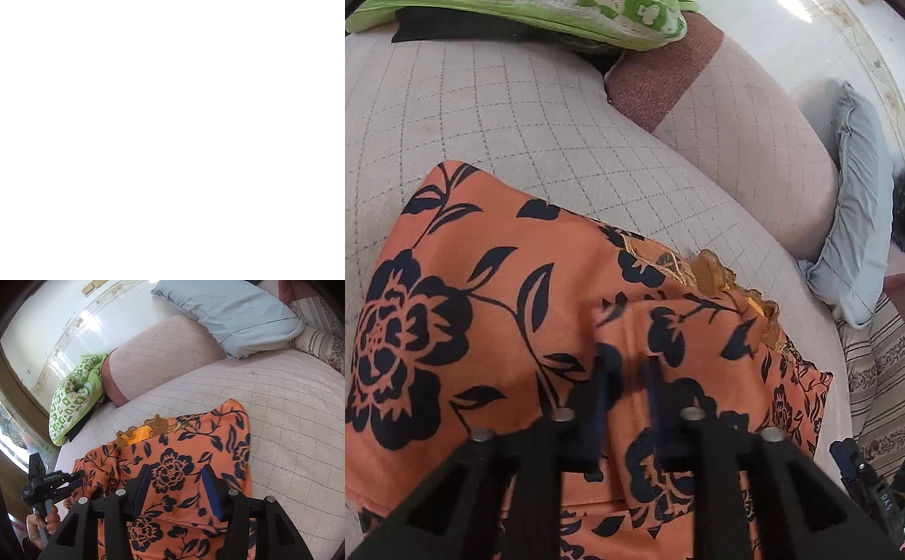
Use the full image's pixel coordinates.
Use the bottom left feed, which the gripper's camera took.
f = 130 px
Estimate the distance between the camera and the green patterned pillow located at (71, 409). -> 40.3 cm.
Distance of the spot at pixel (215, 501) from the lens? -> The depth is 7.3 cm.
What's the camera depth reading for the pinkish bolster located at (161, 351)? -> 39.4 cm or so.
